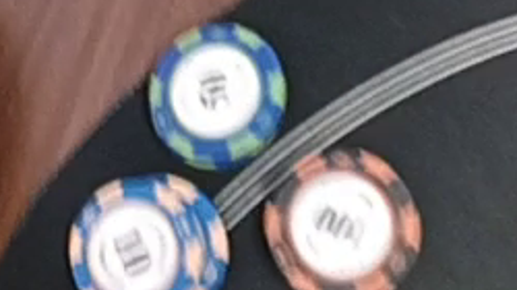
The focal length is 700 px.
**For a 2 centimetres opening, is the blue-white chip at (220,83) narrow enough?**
nope

